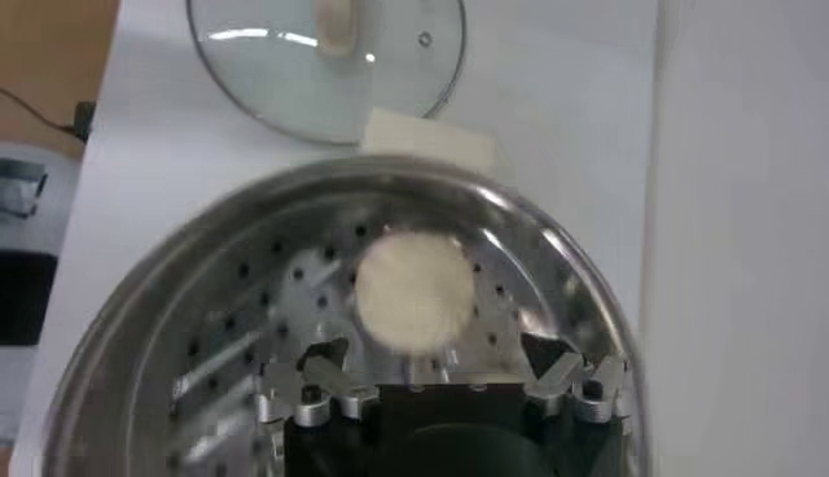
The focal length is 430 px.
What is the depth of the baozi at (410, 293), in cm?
27.1
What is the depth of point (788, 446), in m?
0.511
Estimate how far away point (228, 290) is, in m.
0.265
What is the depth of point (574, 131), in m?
0.497
